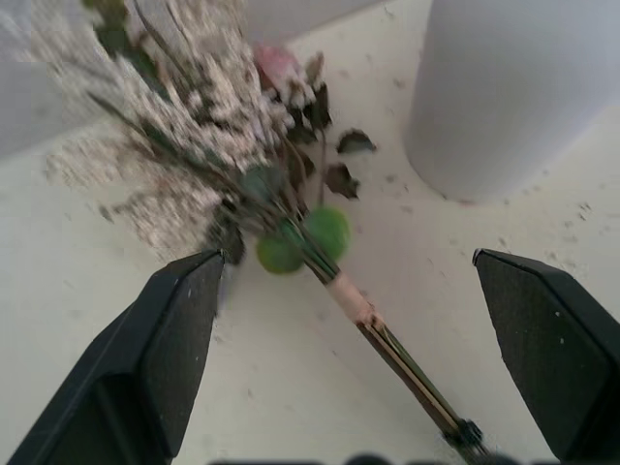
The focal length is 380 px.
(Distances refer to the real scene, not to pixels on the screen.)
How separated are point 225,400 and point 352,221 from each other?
118mm

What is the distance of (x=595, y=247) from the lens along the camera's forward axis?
0.200 meters

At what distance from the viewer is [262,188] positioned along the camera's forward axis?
0.177 m

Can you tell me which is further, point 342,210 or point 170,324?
point 342,210

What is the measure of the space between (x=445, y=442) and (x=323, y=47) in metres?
0.252

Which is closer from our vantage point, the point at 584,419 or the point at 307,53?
the point at 584,419

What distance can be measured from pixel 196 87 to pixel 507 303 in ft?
0.505

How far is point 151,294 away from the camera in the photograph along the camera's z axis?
7.2 centimetres

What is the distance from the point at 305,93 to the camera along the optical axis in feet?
0.764

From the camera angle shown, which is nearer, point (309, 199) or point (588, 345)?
point (588, 345)

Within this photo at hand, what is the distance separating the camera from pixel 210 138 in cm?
17.1

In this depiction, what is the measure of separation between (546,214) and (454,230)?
0.167ft

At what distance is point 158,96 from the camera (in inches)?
6.75

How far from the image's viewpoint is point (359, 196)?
8.95 inches

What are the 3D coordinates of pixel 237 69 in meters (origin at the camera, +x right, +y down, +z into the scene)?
(-0.032, -0.073, 0.166)

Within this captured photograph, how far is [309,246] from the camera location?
0.184 m

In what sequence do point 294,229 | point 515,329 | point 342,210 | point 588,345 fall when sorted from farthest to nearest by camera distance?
point 342,210, point 294,229, point 515,329, point 588,345

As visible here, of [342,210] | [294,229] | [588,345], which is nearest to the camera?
[588,345]

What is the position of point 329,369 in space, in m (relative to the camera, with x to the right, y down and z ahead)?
(0.010, 0.068, 0.193)

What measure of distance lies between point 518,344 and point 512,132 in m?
0.097

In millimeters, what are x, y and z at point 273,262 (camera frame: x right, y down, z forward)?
(-19, 14, 196)

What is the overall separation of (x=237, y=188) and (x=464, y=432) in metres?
0.150

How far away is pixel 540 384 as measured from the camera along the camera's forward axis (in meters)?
0.076
